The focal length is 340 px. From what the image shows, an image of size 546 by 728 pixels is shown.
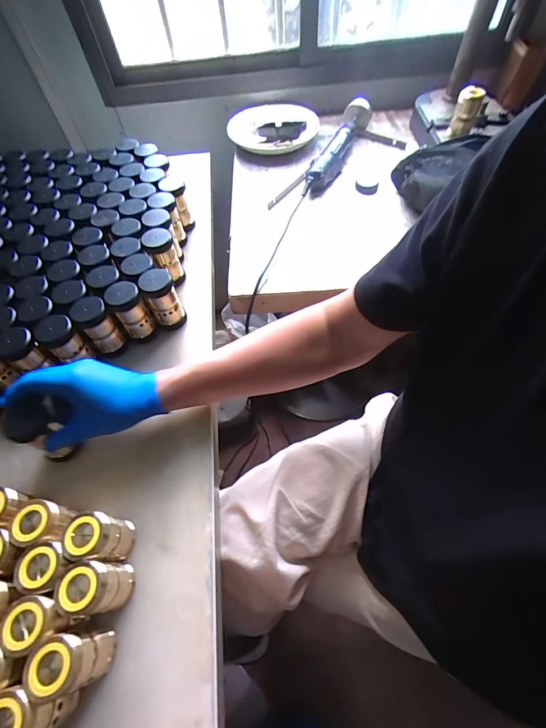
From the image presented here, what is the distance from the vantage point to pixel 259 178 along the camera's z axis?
0.732 meters

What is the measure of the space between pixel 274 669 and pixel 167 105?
4.333 ft

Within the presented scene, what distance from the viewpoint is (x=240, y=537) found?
1.360 feet

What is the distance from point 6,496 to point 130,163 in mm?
558

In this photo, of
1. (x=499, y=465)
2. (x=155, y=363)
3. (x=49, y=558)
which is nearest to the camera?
(x=499, y=465)

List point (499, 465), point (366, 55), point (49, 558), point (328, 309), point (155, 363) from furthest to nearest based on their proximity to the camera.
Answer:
point (366, 55) > point (155, 363) > point (328, 309) > point (49, 558) > point (499, 465)

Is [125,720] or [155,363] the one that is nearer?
[125,720]

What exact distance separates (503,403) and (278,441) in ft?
3.210

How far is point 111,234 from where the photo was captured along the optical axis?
522 mm

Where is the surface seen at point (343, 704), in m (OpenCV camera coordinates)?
(0.169, 0.818, 0.828)

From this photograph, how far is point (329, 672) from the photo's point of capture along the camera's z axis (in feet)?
2.779

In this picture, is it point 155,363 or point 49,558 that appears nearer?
point 49,558

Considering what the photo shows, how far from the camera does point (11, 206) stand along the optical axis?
1.855 ft

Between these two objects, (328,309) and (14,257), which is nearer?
(328,309)

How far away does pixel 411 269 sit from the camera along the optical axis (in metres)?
0.309

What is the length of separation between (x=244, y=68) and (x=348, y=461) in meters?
0.790

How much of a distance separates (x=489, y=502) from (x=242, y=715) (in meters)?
0.886

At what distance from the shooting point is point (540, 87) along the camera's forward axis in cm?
74.4

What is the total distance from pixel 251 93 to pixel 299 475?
80.7 cm

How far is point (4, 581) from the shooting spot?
308 mm

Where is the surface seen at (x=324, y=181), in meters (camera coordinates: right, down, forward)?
(0.099, -0.349, 0.658)

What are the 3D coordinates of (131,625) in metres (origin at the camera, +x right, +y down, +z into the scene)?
(-0.137, 0.252, 0.332)

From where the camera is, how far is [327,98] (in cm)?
79.7
